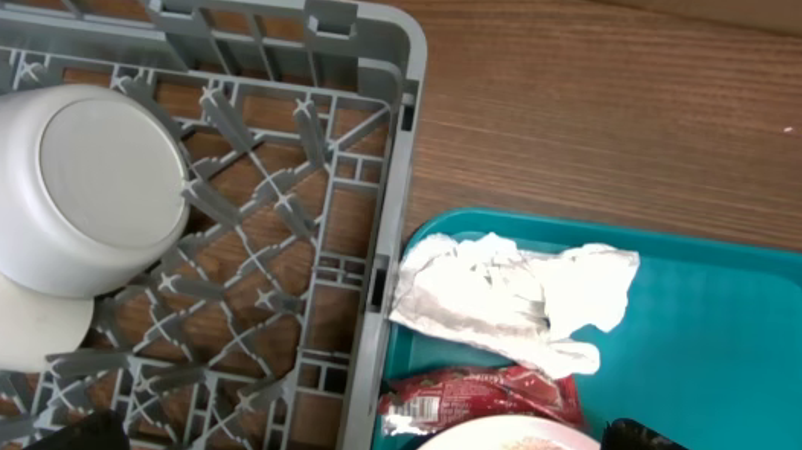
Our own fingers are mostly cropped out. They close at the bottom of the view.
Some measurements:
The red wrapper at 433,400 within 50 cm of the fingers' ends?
yes
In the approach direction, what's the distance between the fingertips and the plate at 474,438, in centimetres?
16.2 cm
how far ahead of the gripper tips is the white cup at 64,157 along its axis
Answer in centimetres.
16.3 cm
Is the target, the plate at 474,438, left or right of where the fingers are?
right
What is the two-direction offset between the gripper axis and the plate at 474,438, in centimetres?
6.9 cm to the right, then 16.6 cm down
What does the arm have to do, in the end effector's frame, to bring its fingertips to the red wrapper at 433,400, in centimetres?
4.4 cm to the right, then 14.7 cm down, then 17.6 cm forward
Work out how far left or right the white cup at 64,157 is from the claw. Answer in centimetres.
14.5 cm to the left
